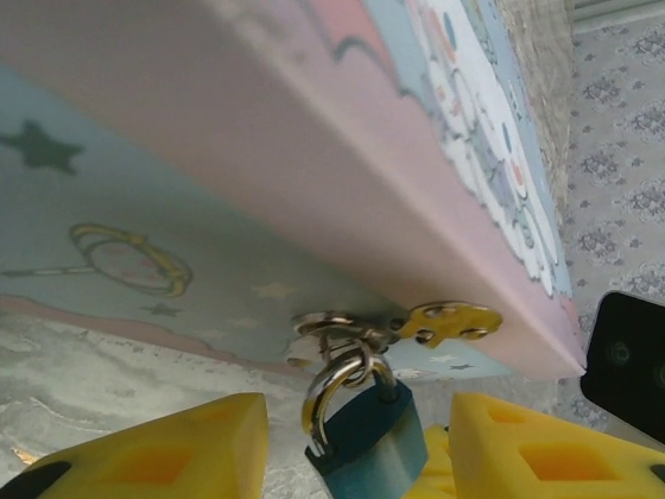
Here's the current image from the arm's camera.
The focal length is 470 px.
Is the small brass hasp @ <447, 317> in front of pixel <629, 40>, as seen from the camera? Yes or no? yes
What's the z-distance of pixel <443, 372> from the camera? 12.9 centimeters
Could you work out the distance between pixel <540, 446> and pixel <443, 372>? 6.1 centimeters
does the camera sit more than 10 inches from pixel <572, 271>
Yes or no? yes
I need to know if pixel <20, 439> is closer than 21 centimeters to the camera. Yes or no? yes
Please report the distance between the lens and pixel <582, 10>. 68.8 centimeters
